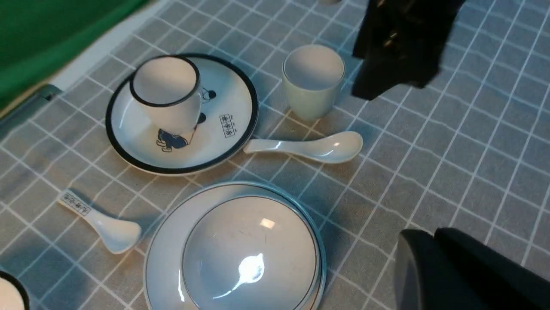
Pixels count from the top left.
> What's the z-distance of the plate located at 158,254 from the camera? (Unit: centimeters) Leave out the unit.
39.9
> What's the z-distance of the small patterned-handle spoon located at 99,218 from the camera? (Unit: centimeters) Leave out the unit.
43.3
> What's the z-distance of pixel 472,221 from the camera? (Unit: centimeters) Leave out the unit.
43.2
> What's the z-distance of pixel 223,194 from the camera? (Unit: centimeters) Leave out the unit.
43.2
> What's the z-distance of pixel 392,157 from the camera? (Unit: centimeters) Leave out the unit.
47.7
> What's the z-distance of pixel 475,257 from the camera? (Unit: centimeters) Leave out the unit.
9.7
